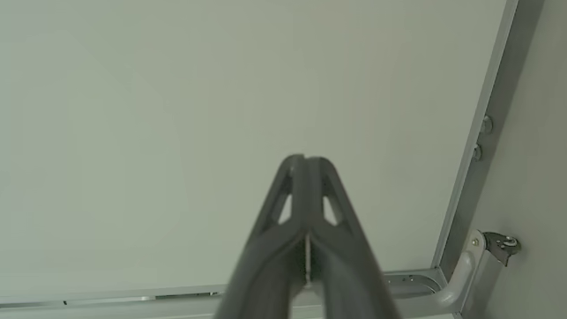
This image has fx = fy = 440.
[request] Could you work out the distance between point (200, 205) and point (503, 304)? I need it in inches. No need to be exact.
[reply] 25
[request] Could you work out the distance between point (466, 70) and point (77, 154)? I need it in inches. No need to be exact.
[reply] 27
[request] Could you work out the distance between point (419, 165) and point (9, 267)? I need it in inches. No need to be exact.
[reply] 34
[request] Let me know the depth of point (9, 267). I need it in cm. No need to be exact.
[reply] 93
